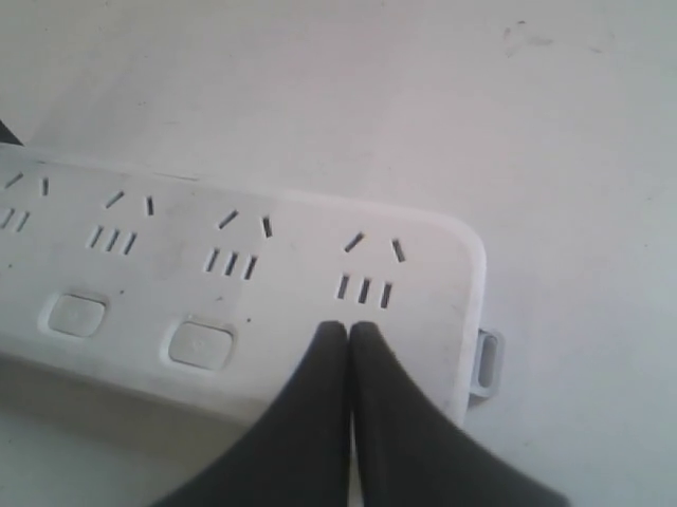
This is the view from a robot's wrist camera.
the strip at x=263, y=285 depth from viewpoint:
14 cm
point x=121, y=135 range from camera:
22 cm
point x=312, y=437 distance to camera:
8 cm
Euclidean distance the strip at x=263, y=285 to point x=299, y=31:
15 cm
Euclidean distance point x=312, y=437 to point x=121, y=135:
19 cm
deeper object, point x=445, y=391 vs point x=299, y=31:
point x=299, y=31
